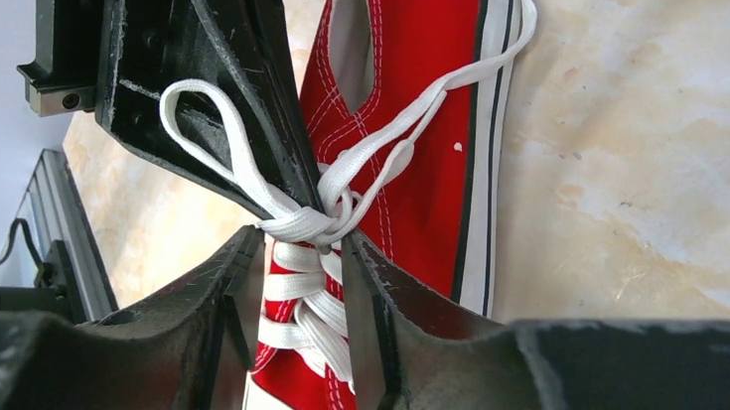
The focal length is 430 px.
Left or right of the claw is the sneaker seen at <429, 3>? The answer is right.
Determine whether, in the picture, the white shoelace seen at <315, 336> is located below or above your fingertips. The white shoelace seen at <315, 336> appears below the fingertips in the picture.
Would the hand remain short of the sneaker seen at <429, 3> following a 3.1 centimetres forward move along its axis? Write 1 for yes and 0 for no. 1
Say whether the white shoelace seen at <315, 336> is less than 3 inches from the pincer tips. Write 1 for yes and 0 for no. 1
